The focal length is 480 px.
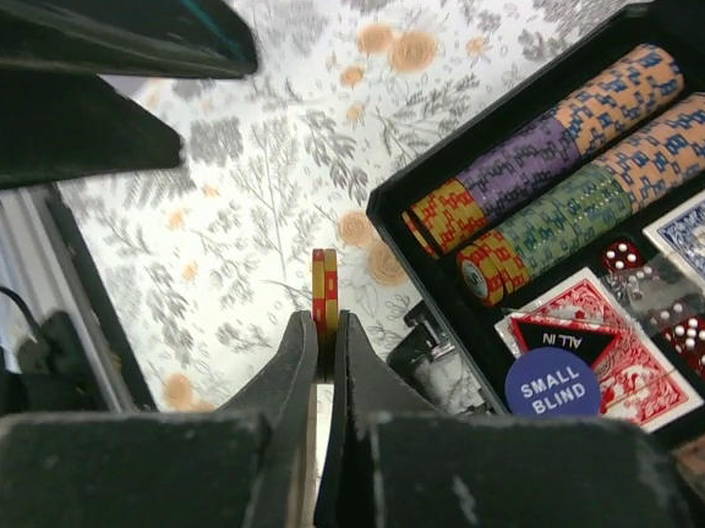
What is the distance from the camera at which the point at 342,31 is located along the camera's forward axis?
1.440ft

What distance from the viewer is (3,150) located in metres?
0.148

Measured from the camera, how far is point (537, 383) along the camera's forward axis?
0.862ft

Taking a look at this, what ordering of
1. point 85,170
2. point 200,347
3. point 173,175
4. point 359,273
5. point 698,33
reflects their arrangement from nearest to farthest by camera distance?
point 85,170 < point 698,33 < point 359,273 < point 200,347 < point 173,175

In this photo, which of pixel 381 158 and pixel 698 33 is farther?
pixel 381 158

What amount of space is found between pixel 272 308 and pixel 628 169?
0.862 ft

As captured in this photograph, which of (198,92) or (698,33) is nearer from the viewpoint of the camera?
(698,33)

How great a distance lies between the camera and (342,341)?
114 millimetres

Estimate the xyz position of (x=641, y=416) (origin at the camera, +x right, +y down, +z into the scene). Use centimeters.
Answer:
(15.3, 8.1, 25.7)

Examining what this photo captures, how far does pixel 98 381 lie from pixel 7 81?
34.5 cm

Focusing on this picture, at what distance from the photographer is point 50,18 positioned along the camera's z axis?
0.089m

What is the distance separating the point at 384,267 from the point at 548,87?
6.37 inches

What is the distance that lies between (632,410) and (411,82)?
28.5cm

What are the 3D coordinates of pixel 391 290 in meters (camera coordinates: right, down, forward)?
(0.028, 0.019, 0.355)

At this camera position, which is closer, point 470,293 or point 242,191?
point 470,293

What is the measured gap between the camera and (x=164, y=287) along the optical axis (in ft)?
1.421

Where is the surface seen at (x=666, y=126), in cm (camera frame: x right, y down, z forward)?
(17.6, -7.7, 27.3)

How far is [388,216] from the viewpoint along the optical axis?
0.323 metres

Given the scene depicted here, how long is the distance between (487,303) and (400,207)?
0.281ft

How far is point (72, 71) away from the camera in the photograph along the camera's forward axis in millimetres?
103

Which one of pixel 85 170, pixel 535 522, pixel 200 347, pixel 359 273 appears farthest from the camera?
pixel 200 347

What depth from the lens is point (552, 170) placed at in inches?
11.78

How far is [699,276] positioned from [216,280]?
342 millimetres
